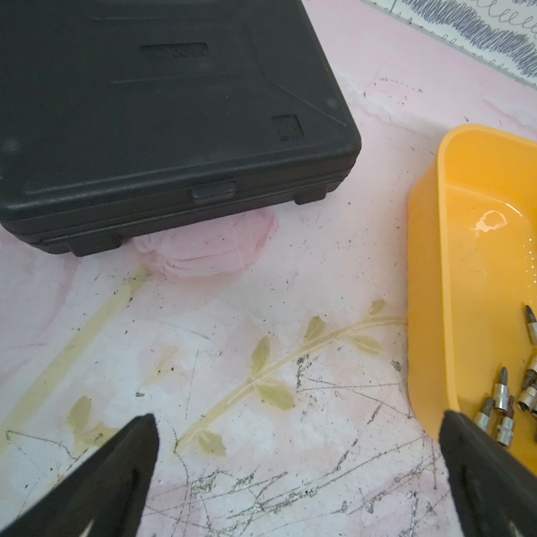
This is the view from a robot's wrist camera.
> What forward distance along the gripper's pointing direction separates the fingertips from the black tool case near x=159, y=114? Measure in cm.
14.2 cm
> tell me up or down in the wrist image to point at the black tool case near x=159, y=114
Up
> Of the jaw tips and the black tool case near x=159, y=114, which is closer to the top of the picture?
The black tool case near x=159, y=114
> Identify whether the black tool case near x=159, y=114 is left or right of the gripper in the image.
Left
